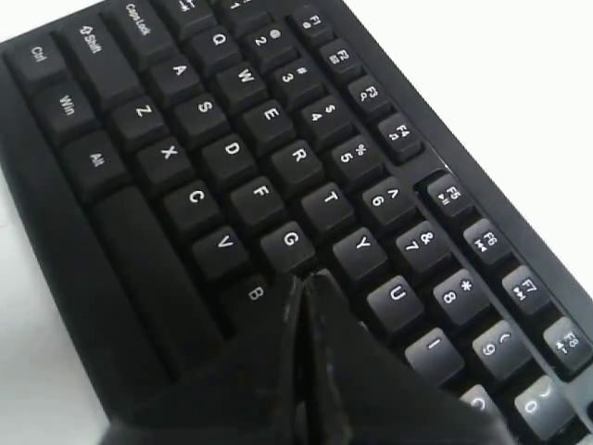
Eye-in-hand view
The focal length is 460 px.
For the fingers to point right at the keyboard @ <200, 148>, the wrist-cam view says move up.
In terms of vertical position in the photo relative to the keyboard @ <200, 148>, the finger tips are further down.
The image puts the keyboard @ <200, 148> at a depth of 157 millimetres.
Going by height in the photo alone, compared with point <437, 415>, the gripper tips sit higher.
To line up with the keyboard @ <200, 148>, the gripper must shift left.
